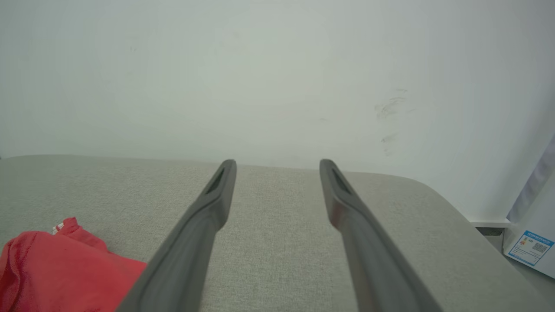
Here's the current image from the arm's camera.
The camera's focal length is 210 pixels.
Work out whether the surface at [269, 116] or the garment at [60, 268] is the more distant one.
the surface at [269, 116]
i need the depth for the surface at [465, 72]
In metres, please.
~0.55 m
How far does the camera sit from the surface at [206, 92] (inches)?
~24 in
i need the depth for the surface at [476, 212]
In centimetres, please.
~73 cm
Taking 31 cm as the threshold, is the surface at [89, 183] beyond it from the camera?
yes
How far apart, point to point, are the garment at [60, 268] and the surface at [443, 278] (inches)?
~16 in
